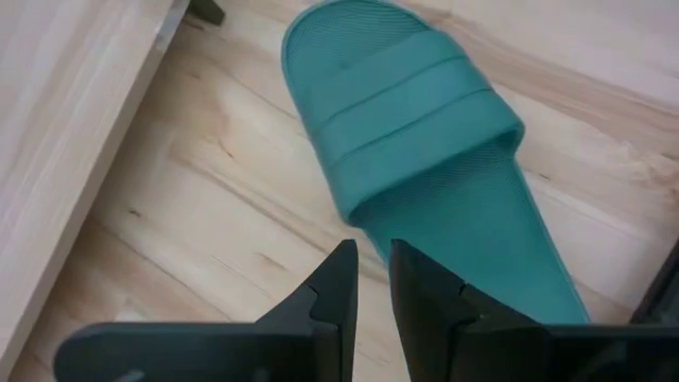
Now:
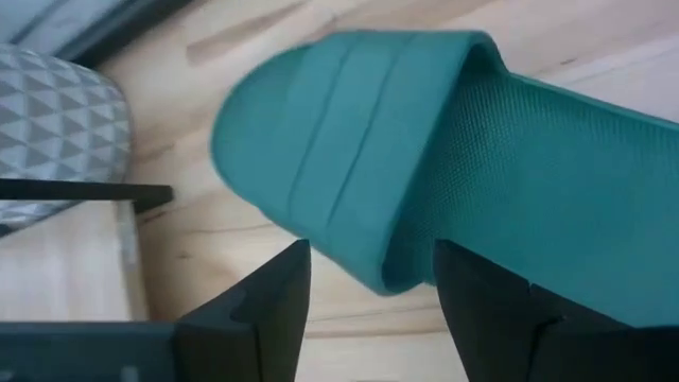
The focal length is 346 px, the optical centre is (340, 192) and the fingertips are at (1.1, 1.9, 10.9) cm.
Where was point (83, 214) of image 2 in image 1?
out of view
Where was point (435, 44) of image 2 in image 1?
[494, 109]
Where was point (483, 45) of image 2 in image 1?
[517, 133]
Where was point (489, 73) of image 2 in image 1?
[503, 149]
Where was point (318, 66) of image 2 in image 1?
[419, 51]
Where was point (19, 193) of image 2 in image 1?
out of view
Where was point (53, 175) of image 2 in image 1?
out of view
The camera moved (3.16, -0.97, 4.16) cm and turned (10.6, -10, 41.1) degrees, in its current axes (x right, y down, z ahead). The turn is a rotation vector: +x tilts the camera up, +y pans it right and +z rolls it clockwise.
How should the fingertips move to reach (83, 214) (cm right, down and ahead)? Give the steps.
Match in image 1: out of view, so can't triangulate
Depth: about 23.2 cm
Right of the camera: about -17.5 cm
Down from the camera: about 1.5 cm
Offset = (right, down, depth) - fingertips = (-17.5, 1.5, 23.2) - (1.1, 1.9, 10.9) = (-18.6, -0.4, 12.3) cm
Between the fingers? no
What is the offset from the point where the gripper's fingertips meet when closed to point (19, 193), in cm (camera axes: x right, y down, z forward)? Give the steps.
Match in image 1: out of view, so can't triangulate
Depth: about 17.5 cm
Right of the camera: about -16.4 cm
Down from the camera: about 0.1 cm
Offset = (right, down, depth) - fingertips = (-16.4, 0.1, 17.5) - (1.1, 1.9, 10.9) = (-17.5, -1.8, 6.6) cm
Between the fingers? no
